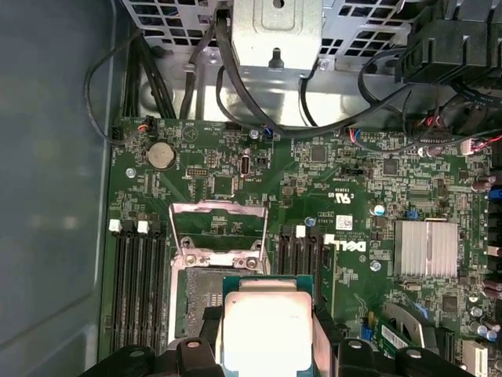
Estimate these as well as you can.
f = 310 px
Which side, left or right, should the arm veer to deliberately nudge the silver finned heatsink?
right
Turn the picture a quarter turn counterclockwise: would the silver finned heatsink be below or above the chip seen at x=267, y=330?
above
If you slide a sheet of paper up over the printed photo from its bottom edge, which of the chip seen at x=267, y=330 or the silver finned heatsink gets hidden first?
the chip
